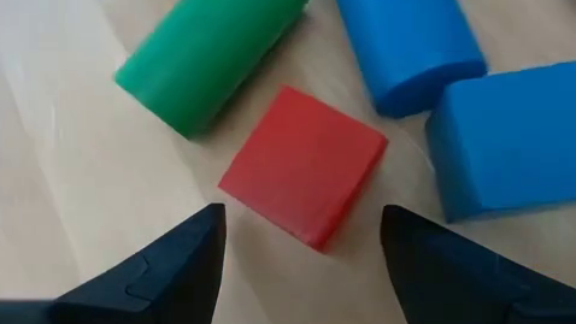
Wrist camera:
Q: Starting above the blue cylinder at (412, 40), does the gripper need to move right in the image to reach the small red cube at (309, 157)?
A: no
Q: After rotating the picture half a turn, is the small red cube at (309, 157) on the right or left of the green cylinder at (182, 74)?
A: left
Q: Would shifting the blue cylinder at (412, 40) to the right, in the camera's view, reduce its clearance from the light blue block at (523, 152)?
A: yes
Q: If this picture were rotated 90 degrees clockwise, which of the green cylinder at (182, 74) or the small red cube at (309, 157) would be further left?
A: the small red cube
